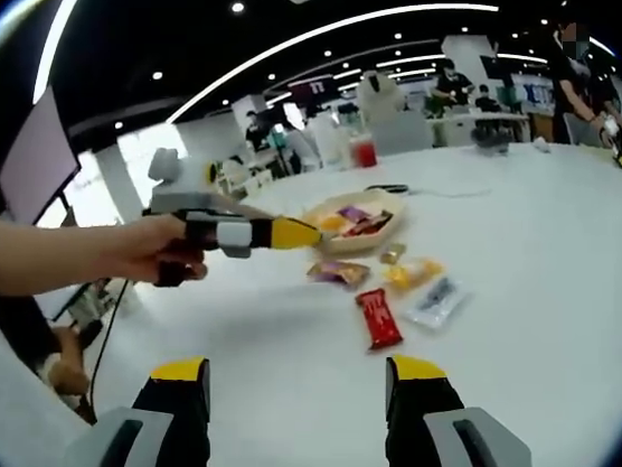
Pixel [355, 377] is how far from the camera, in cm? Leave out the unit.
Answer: 17.8
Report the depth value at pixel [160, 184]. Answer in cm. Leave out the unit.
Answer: 21.2
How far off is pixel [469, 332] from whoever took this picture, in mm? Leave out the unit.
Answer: 173
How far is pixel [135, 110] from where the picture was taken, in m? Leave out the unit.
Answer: 3.110
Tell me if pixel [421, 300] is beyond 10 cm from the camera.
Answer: Yep
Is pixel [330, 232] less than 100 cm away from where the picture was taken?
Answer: Yep
